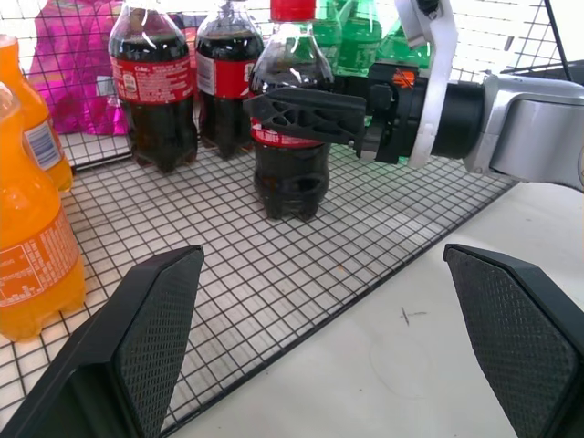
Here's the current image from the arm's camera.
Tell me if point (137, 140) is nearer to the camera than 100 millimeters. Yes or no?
no

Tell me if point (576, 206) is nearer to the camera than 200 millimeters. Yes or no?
no

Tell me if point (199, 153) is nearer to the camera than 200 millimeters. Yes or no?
no

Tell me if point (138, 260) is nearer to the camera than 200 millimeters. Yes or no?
no

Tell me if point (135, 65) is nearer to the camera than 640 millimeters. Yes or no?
yes

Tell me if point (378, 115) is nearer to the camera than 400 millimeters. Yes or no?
yes

